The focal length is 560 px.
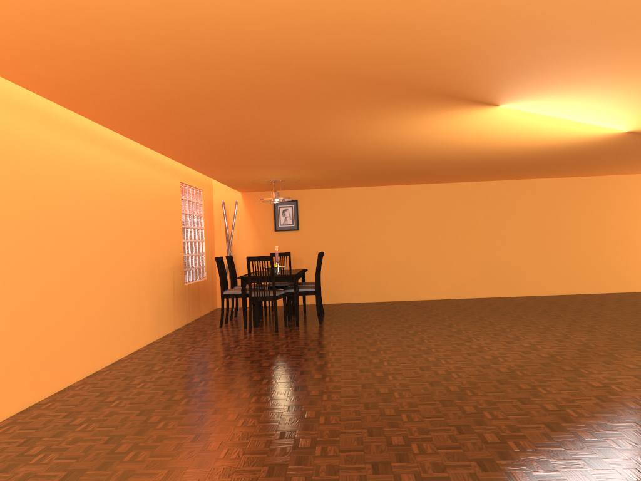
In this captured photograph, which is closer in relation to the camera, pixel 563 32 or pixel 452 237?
pixel 563 32

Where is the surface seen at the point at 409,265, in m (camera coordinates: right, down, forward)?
(1.32, 0.37, 8.21)

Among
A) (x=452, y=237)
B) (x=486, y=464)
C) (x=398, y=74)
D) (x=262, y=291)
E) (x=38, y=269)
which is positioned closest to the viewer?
(x=486, y=464)

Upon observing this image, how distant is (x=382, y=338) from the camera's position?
5.15 meters

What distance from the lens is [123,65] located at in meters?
2.41

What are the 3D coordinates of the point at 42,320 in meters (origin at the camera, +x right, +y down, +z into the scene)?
(-1.76, 0.51, 3.52)

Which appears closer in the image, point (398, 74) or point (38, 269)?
point (398, 74)

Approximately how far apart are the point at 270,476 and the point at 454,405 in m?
1.24

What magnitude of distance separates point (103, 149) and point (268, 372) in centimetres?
227

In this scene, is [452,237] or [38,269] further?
[452,237]

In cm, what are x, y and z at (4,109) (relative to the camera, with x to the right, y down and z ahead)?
(-183, -75, 321)

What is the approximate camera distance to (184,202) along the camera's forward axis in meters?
6.88

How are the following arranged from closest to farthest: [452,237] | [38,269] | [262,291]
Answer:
[38,269] < [262,291] < [452,237]

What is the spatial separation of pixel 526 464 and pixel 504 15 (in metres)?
1.72

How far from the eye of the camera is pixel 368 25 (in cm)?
208

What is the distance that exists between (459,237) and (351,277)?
1.71 meters

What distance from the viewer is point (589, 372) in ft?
11.7

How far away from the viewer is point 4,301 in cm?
314

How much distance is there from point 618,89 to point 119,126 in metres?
3.02

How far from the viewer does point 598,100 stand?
342 centimetres

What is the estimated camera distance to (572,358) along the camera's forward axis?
13.1 ft

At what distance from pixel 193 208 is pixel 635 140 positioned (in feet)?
16.6

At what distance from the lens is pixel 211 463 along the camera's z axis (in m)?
2.34
